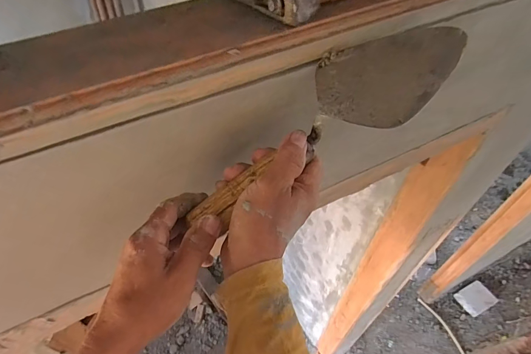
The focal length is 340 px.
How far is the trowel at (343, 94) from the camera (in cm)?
28.7
